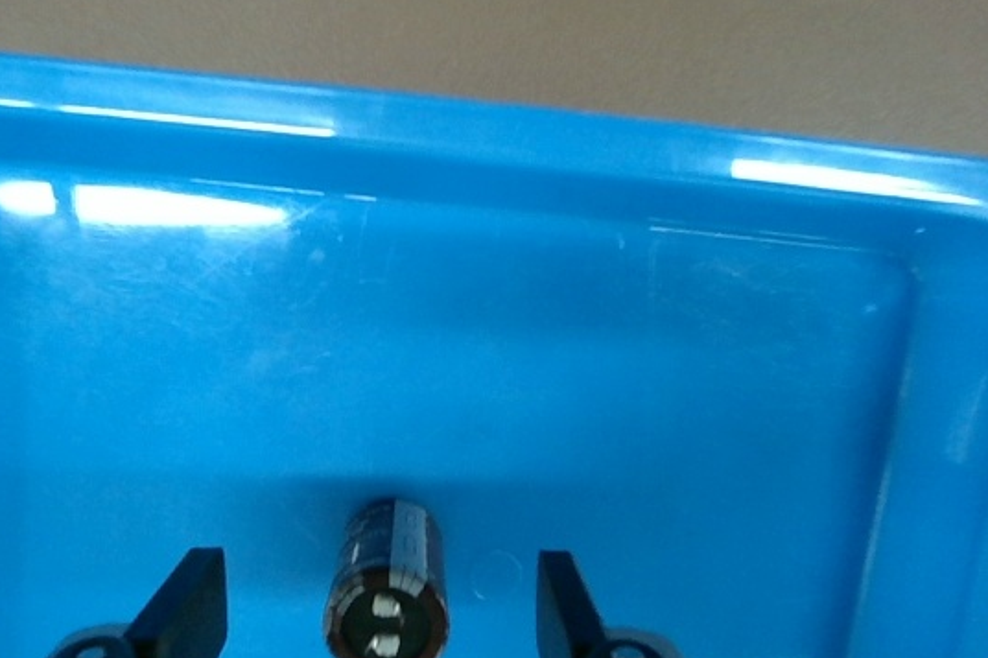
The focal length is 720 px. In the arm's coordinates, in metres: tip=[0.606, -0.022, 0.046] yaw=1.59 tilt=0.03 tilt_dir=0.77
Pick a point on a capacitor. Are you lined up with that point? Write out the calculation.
Capacitor: at (384, 592)
Going straight down, the gripper lands at: (381, 586)
Error right in the picture ≈ 0.001 m
Error up in the picture ≈ -0.002 m
Picture right, in the arm's axes = (cos(yaw), sin(yaw)) = (cos(1.59), sin(1.59)) = (-0.019, 1.000)
Picture up, in the arm's axes = (-sin(yaw), cos(yaw)) = (-1.000, -0.019)
Move = error right · picture right + error up · picture up = 0.001 · (-0.019, 1.000) + (-0.002) · (-1.000, -0.019) = (0.002, 0.001) m
Target = tip + move = (0.606, -0.022) + (0.002, 0.001) = (0.608, -0.021) m
Distance to move = √(0.002² + 0.001²) = 0.002 m
Lined up (within 0.02 m)? 0.002 < 0.02, so yes
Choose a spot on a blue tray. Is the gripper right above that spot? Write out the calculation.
Blue tray: at (50, 367)
Going straight down, the gripper lands at: (381, 586)
Error right in the picture ≈ -0.097 m
Error up in the picture ≈ 0.049 m
Picture right, in the arm's axes = (cos(yaw), sin(yaw)) = (cos(1.59), sin(1.59)) = (-0.019, 1.000)
Picture up, in the arm's axes = (-sin(yaw), cos(yaw)) = (-1.000, -0.019)
Move = error right · picture right + error up · picture up = -0.097 · (-0.019, 1.000) + 0.049 · (-1.000, -0.019) = (-0.047, -0.098) m
Target = tip + move = (0.606, -0.022) + (-0.047, -0.098) = (0.559, -0.120) m
Distance to move = √((-0.047)² + (-0.098)²) = 0.109 m
Lined up (within 0.02 m)? 0.109 ≥ 0.02, so no
